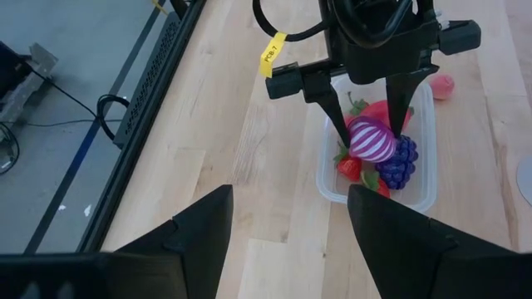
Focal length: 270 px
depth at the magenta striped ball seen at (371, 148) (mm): 270
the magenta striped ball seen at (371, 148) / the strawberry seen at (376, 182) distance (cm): 5.9
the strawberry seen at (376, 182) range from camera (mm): 310
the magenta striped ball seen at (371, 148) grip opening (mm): 44
